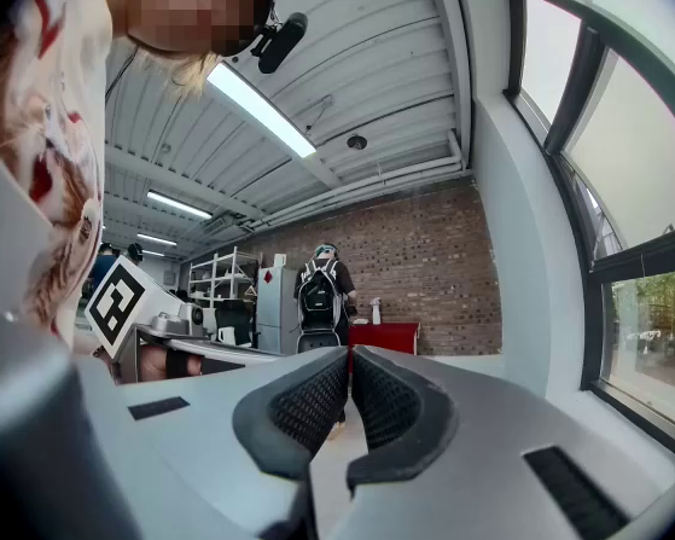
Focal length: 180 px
greater camera distance (the spot at pixel (319, 104), the spot at pixel (271, 338)) ... spot at pixel (271, 338)
true distance the spot at pixel (271, 338) to the spot at pixel (399, 234) (metres) ... 2.35
farther object (the spot at pixel (248, 318) | the spot at pixel (412, 290)) ... spot at pixel (248, 318)
depth at the spot at pixel (371, 320) (metres) ... 2.46
camera range to the spot at pixel (399, 234) (metres) ... 2.41
